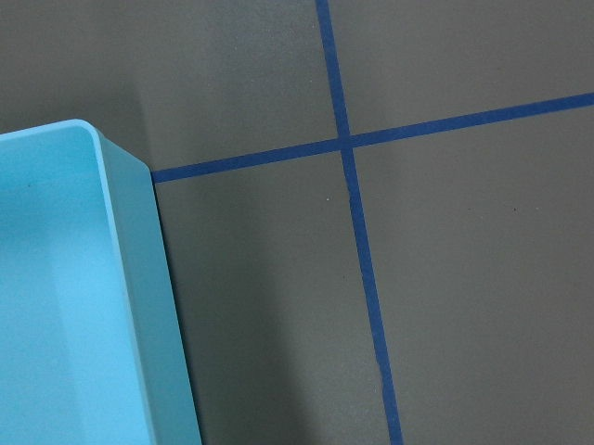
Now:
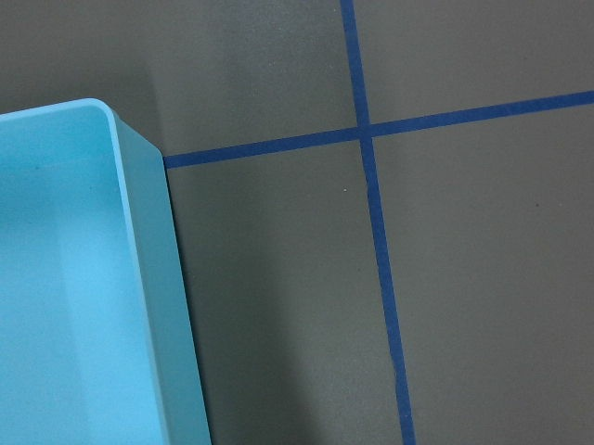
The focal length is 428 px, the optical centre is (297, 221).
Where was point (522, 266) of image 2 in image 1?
[503, 269]
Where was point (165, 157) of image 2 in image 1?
[153, 172]
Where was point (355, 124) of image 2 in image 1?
[335, 136]
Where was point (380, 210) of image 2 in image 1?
[362, 218]
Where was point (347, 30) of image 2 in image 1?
[326, 45]
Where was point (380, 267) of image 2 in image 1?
[363, 274]
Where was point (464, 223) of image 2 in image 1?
[444, 229]
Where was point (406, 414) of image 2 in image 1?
[394, 418]
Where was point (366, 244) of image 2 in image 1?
[349, 251]
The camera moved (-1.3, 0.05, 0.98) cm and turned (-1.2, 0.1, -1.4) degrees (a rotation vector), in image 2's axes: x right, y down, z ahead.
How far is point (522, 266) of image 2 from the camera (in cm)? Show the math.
In image 1: (503, 269)
Lens distortion: small
Without the rotation = (503, 269) rotated by (1.2, -0.1, 1.4) degrees = (500, 265)
Parallax in x = 500 - 522 = -22 px
Pixels from centre = 500 - 297 = 203 px
Depth = (focal length * move right - pixels from centre * move ahead) / parallax = (428 * (-1.3) - 203 * 0.98) / (-22) = (-556.4 - 198.94) / (-22) = -755.34 / (-22) = 34.3 cm
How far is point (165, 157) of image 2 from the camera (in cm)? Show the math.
In image 1: (153, 172)
Lens distortion: small
Without the rotation = (153, 172) rotated by (1.2, -0.1, 1.4) degrees = (153, 159)
Parallax in x = 153 - 165 = -12 px
Pixels from centre = 153 - 297 = -144 px
Depth = (focal length * move right - pixels from centre * move ahead) / parallax = (428 * (-1.3) - (-144) * 0.98) / (-12) = (-556.4 - (-141.12)) / (-12) = -415.28 / (-12) = 34.6 cm
